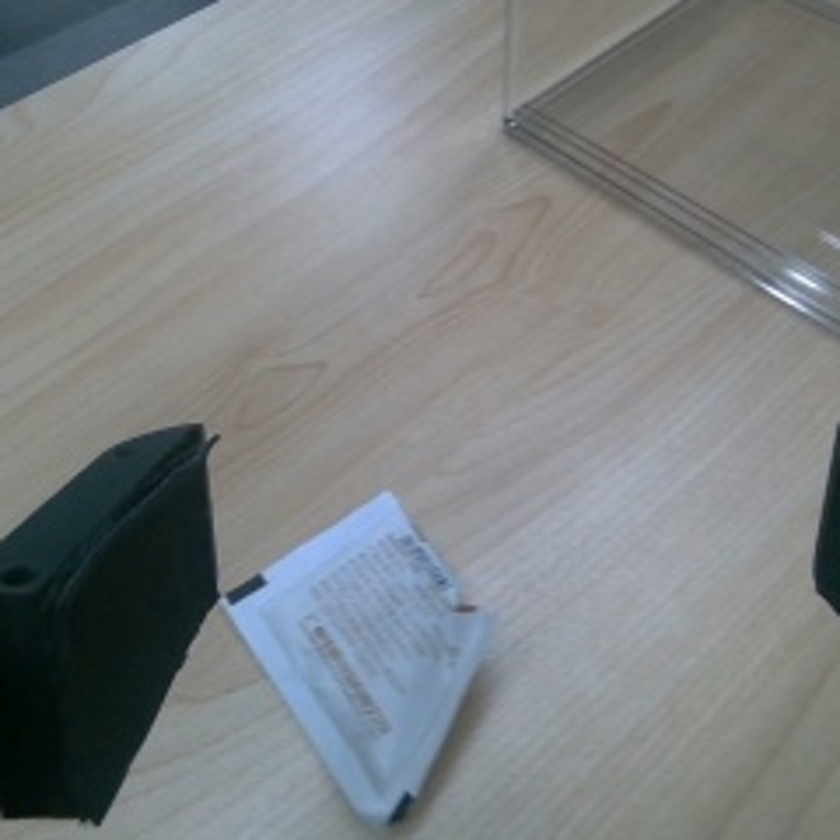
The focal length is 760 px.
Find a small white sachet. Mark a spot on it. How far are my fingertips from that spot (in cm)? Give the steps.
Where the fingertips would meet: pixel (499, 470), depth ≈ 11.4 cm
Small white sachet: pixel (369, 645), depth ≈ 17.3 cm
Ahead = object depth − fingertip depth = 17.3 − 11.4 = 5.9 cm
Right of the fingertips ≈ -2.4 cm
Down from the fingertips ≈ 4.4 cm
Straight-line distance = √(ahead² + right² + down²) = √(5.9² + (-2.4)² + 4.4²) = 7.7 cm
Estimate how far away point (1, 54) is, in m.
1.352
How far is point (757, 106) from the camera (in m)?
0.283
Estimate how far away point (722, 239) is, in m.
0.243
